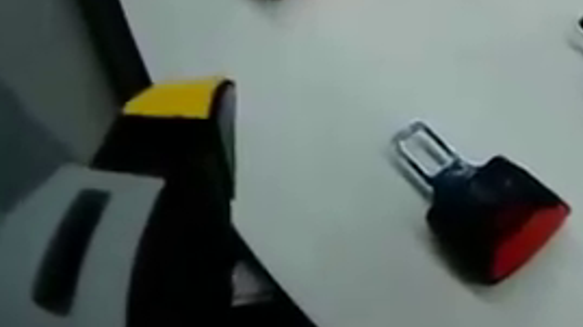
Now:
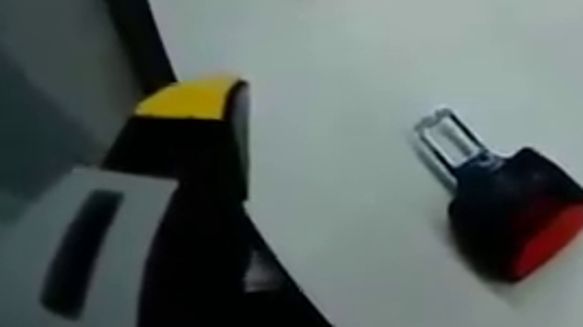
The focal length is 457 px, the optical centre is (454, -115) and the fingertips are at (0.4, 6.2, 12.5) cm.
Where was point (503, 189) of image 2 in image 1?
[478, 196]
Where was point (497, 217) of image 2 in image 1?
[473, 222]
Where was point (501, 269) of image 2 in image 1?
[480, 272]
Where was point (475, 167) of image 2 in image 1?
[450, 176]
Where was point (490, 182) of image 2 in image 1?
[465, 190]
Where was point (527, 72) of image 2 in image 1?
[496, 85]
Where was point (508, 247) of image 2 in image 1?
[486, 251]
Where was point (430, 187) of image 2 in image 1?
[407, 195]
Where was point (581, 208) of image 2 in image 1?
[554, 212]
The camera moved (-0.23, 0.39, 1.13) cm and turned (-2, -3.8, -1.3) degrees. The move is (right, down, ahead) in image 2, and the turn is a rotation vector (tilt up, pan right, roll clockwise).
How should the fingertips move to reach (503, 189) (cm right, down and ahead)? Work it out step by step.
Match in image 1: (478, 196)
Lens distortion: too large to triangulate
Depth by eye ≈ 15.2 cm
Right of the camera ≈ 2.0 cm
Down from the camera ≈ 12.1 cm
Offset = (right, down, depth) - fingertips = (2.0, 12.1, 15.2) - (0.4, 6.2, 12.5) = (1.6, 5.9, 2.7) cm
Between the fingers? no
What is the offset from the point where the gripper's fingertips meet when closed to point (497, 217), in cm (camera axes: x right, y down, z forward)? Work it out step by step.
Match in image 1: (473, 222)
Lens distortion: too large to triangulate
Depth by eye ≈ 14.2 cm
Right of the camera ≈ 1.7 cm
Down from the camera ≈ 12.8 cm
Offset = (right, down, depth) - fingertips = (1.7, 12.8, 14.2) - (0.4, 6.2, 12.5) = (1.3, 6.6, 1.7) cm
Between the fingers? no
